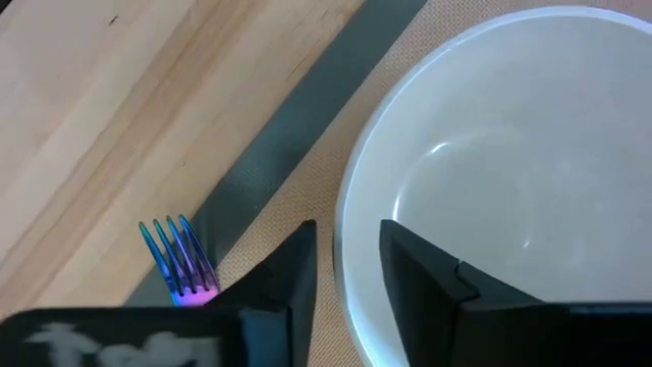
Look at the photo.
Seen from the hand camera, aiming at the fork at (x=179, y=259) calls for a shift down.
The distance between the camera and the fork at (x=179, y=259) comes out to 16.5 centimetres.
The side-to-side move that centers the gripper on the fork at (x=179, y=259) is 8.3 centimetres left.
